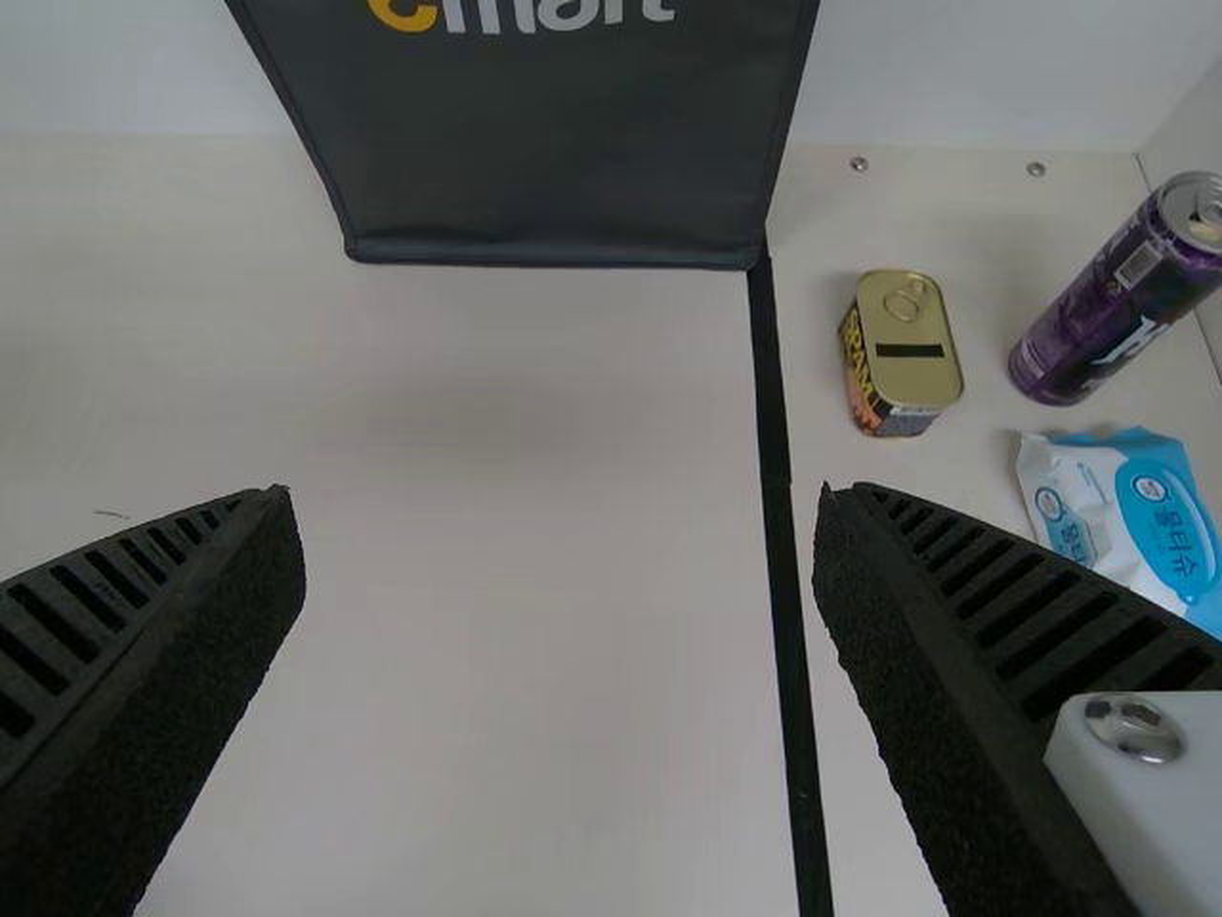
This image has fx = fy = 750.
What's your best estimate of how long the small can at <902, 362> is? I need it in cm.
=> Along its longest axis, the small can at <902, 362> measures 10.7 centimetres.
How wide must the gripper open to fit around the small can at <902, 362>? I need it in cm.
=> The real-world width of the small can at <902, 362> is close to 6.5 centimetres.
